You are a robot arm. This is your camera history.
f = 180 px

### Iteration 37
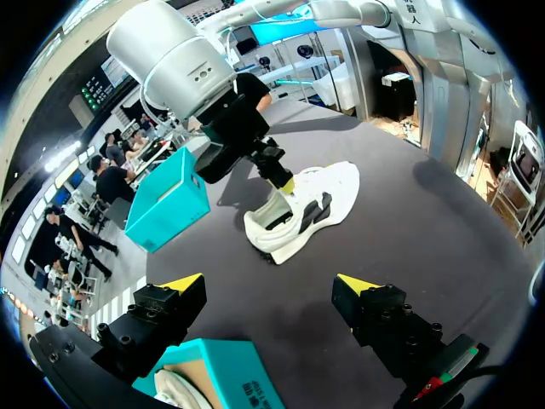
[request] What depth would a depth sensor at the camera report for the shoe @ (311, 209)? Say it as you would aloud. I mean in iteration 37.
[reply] Three hundred twenty-seven millimetres

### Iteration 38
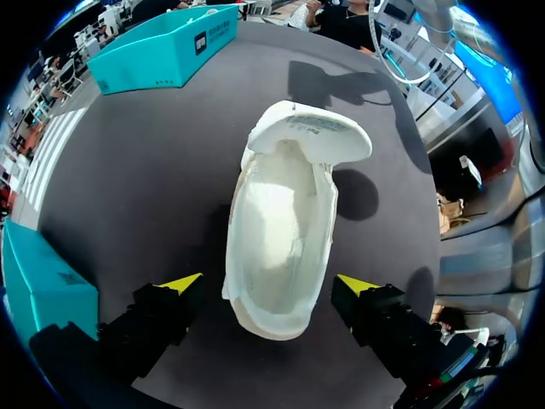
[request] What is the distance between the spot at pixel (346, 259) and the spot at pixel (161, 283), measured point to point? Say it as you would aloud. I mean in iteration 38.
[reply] Two hundred fifty-four millimetres
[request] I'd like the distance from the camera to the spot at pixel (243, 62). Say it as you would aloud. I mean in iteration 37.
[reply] Four thousand seven hundred ninety-four millimetres
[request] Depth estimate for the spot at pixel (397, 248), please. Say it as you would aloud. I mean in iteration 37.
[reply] Two hundred seventy-eight millimetres
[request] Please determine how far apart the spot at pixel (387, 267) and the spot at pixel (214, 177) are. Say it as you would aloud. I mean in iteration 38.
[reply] Three hundred four millimetres
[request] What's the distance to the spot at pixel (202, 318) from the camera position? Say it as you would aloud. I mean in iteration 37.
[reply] Three hundred thirty-nine millimetres
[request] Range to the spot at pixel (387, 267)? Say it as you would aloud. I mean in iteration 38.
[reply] Two hundred thirty-eight millimetres
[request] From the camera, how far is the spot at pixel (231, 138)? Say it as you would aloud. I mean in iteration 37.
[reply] Two hundred five millimetres
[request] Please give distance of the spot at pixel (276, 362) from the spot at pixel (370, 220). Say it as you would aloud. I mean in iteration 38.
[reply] Two hundred fifty-six millimetres
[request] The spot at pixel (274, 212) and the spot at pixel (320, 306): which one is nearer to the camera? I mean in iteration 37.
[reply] The spot at pixel (320, 306)
